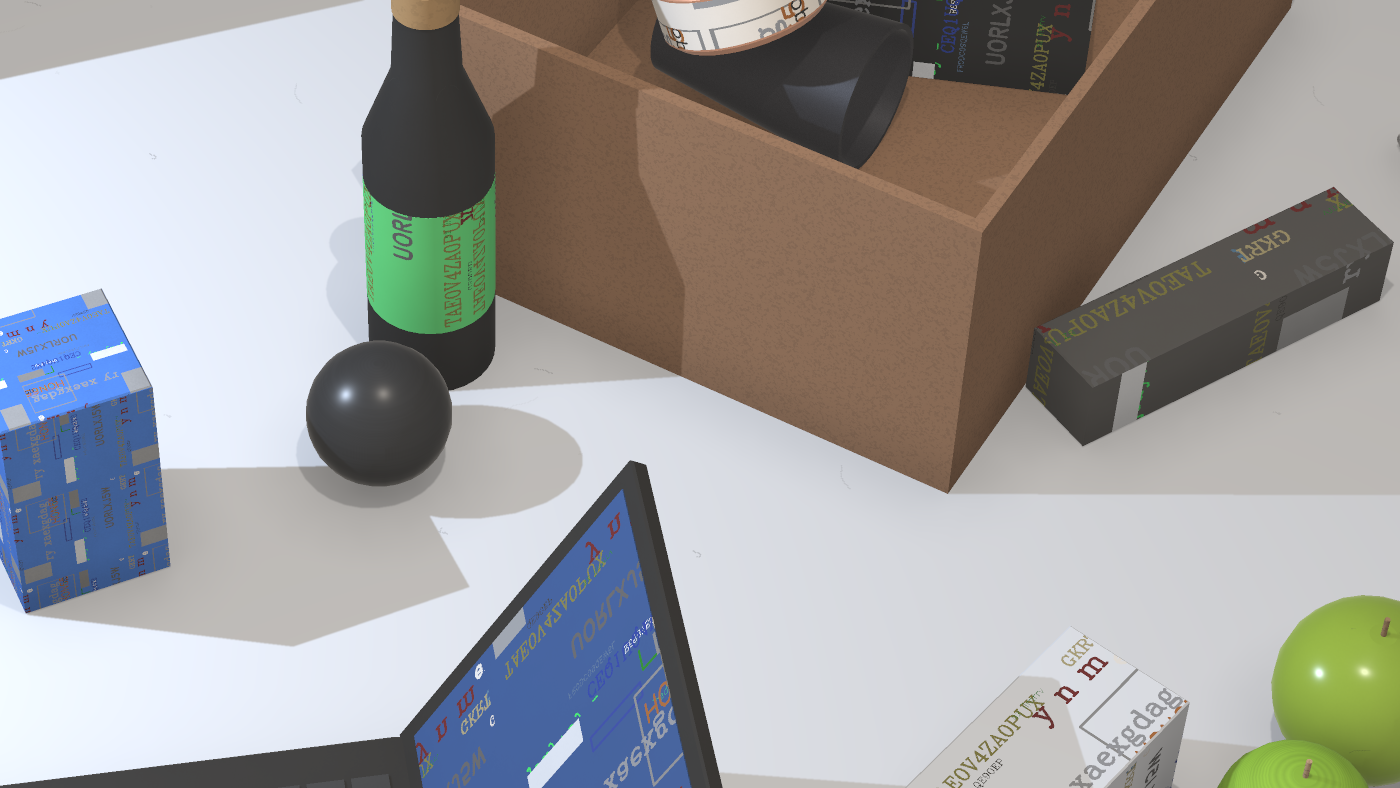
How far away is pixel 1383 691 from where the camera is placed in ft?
5.176

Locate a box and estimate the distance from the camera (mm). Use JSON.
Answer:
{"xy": [1207, 315], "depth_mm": 1763}

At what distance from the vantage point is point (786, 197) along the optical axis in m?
1.661

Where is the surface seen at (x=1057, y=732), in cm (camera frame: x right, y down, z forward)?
(14.8, 14.0, 155.7)

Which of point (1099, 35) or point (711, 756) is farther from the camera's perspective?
point (1099, 35)

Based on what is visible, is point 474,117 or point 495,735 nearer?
point 495,735

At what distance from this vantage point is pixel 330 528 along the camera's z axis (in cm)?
170.8

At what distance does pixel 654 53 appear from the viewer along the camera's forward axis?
187.4cm

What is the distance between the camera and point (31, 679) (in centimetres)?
164.2

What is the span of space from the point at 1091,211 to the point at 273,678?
0.444 metres

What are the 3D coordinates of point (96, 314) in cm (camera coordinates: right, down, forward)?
(-26.2, -3.4, 162.8)

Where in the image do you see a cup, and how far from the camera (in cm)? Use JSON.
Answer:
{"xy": [809, 80], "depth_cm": 182.8}

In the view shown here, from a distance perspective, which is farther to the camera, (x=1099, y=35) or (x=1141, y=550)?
(x=1099, y=35)

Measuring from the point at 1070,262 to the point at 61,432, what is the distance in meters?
0.486

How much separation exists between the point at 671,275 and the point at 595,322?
0.066 m

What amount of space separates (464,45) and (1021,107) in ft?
1.122

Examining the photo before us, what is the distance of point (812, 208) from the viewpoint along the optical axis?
5.437 feet

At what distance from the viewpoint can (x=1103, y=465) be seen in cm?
175.2

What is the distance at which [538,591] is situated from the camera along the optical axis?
1.546 m
